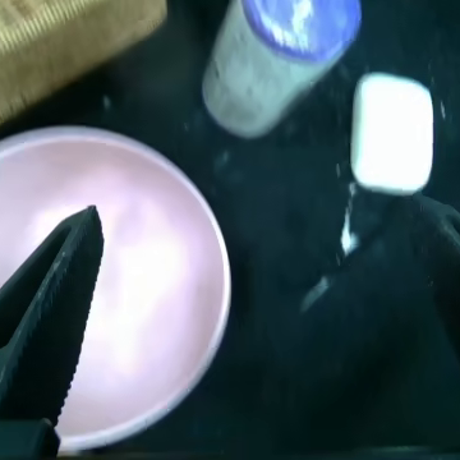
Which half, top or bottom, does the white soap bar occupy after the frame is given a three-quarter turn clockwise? top
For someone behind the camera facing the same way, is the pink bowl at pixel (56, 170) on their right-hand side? no
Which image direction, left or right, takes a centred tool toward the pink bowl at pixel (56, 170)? left
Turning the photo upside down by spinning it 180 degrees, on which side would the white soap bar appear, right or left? left
